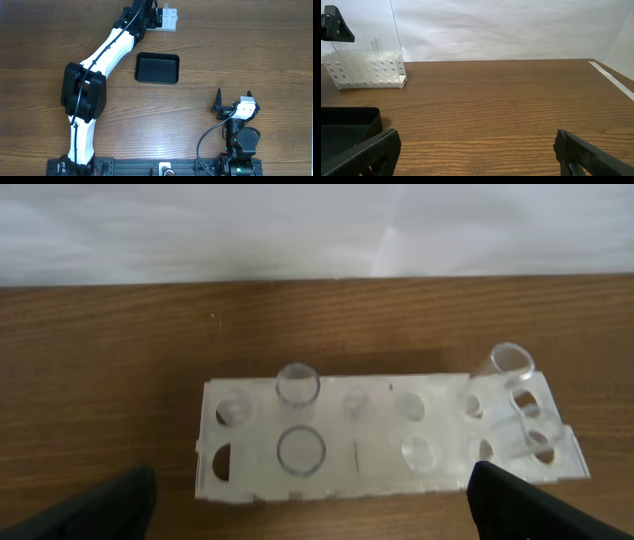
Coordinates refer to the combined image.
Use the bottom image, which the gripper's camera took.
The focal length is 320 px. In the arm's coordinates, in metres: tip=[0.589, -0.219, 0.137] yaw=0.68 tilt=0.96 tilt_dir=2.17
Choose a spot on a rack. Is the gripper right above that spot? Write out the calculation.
Rack: pixel (387, 435)
Going straight down, the gripper lands at: (303, 496)
Error right in the picture ≈ 0.039 m
Error up in the picture ≈ 0.029 m
Picture right, in the arm's axes = (cos(yaw), sin(yaw)) = (cos(0.68), sin(0.68)) = (0.778, 0.629)
Picture up, in the arm's axes = (-sin(yaw), cos(yaw)) = (-0.629, 0.778)
Move = error right × picture right + error up × picture up = 0.039 × (0.778, 0.629) + 0.029 × (-0.629, 0.778) = (0.012, 0.047) m
Target = tip + move = (0.589, -0.219) + (0.012, 0.047) = (0.601, -0.172) m
Length of the move = √(0.012² + 0.047²) = 0.049 m
Lined up (within 0.02 m)? 0.049 ≥ 0.02, so no
